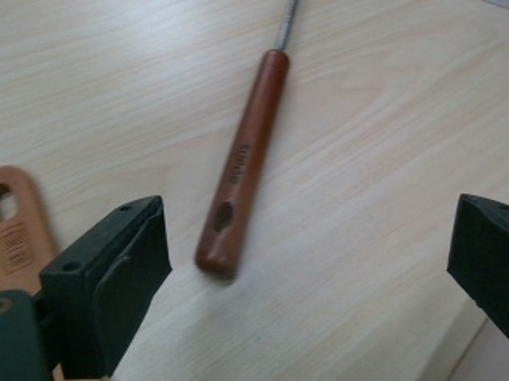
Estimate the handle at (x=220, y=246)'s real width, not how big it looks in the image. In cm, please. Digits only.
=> 1.7
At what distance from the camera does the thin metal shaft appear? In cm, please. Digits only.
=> 23.3
